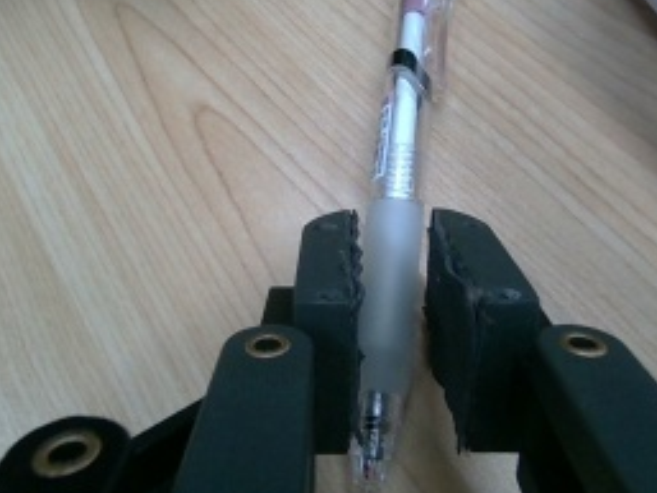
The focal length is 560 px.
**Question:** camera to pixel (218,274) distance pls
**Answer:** 11.8 centimeters.

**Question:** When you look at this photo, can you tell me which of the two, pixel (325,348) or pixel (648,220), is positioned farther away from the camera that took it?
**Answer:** Pixel (648,220).

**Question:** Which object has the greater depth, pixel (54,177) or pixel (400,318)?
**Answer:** Pixel (54,177).

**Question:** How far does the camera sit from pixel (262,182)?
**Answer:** 12.8 centimeters.

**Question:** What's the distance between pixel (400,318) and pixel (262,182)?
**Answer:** 5.5 centimeters.

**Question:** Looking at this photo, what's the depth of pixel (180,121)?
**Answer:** 13.8 centimeters.

